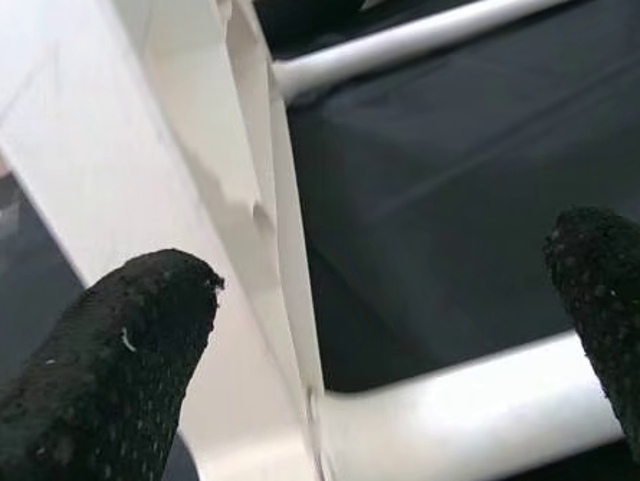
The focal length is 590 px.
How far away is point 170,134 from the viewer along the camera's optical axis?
12.6cm

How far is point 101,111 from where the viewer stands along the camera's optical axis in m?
0.124

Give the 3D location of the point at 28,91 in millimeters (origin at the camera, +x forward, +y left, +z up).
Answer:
(121, 60, 31)

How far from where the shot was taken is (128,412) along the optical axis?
0.234 feet

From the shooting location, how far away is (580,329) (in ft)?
0.292

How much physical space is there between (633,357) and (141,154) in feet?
0.332

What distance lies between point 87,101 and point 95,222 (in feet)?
0.092

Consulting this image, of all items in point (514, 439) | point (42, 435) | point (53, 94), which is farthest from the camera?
point (514, 439)

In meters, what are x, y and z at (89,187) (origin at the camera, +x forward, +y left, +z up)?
(0.131, 0.051, 0.012)

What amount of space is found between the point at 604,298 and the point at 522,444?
0.393ft

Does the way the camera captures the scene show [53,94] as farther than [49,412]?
Yes

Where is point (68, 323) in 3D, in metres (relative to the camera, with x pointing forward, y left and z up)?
(0.075, 0.031, -0.010)

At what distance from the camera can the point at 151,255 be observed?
9.3 cm

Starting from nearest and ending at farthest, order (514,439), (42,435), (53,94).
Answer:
(42,435)
(53,94)
(514,439)

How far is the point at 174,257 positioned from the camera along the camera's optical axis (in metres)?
0.095

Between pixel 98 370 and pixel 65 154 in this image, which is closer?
pixel 98 370

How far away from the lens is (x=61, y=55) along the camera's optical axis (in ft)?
0.389

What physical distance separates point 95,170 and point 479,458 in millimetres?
141

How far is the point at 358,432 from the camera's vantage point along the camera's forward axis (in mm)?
192

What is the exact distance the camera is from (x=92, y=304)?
7.9 cm

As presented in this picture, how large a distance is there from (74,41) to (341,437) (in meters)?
0.140

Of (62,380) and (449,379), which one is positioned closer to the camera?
(62,380)
